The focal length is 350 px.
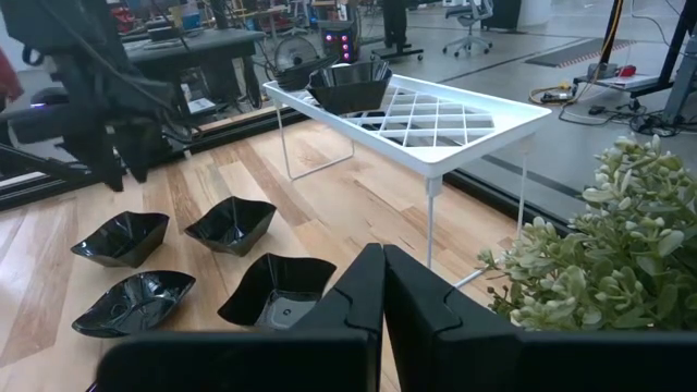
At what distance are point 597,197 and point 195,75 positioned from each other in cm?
130.2

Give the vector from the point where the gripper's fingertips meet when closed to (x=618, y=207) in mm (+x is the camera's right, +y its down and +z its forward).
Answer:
(92, -14, 24)

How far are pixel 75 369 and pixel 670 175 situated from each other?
1.445 feet

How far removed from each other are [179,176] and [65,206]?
0.174 metres

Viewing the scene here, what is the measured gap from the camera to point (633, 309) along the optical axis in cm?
11.4

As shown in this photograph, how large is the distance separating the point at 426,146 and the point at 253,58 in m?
1.162

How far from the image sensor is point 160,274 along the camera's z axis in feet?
1.220

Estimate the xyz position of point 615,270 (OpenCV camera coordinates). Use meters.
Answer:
(0.098, 0.027, 0.128)

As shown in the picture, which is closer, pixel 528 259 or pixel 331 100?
pixel 528 259

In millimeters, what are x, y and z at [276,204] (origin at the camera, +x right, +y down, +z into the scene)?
(-106, 11, 516)

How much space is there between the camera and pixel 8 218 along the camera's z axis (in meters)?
0.543

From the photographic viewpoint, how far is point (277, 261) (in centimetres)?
35.6

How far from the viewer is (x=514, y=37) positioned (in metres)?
4.192

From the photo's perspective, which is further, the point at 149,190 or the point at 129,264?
the point at 149,190

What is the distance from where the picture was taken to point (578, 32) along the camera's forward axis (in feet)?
12.762

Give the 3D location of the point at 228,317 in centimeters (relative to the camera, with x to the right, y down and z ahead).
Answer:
(-11.3, 11.3, 32.9)

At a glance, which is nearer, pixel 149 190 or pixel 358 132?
pixel 358 132

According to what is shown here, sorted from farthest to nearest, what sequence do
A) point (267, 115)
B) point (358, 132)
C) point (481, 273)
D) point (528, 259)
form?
point (267, 115), point (481, 273), point (358, 132), point (528, 259)

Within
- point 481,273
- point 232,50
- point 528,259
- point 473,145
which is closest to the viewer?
point 528,259

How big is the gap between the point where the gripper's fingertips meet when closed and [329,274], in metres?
0.260

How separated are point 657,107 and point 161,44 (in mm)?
2936

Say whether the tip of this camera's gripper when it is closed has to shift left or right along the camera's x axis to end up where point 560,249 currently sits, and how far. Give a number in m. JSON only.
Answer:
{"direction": "right", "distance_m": 0.070}

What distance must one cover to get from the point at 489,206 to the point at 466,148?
8.85 inches

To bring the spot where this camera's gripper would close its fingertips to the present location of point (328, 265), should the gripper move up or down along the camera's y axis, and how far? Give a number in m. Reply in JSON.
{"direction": "down", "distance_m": 0.051}

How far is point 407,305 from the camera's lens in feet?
0.238

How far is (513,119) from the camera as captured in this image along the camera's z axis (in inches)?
11.67

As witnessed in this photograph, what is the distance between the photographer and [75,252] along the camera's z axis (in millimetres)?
420
